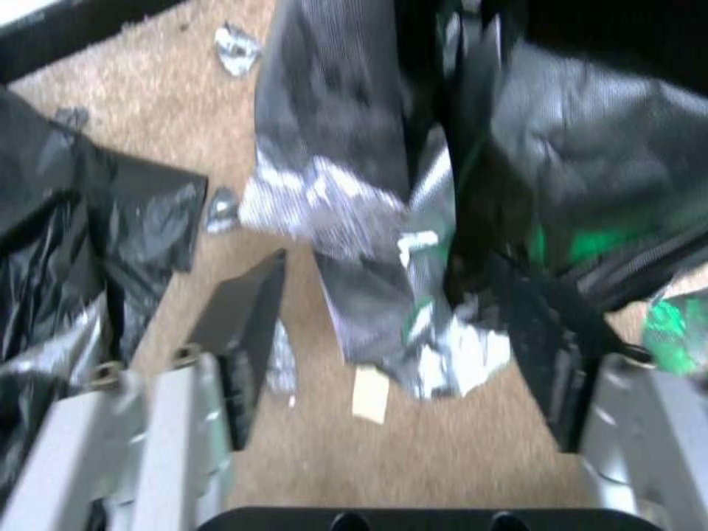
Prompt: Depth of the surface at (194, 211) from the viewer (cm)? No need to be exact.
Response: ~40 cm

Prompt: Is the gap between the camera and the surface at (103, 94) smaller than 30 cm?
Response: No

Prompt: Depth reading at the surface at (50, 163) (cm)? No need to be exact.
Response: ~39 cm

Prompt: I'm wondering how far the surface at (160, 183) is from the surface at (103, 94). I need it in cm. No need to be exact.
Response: ~15 cm

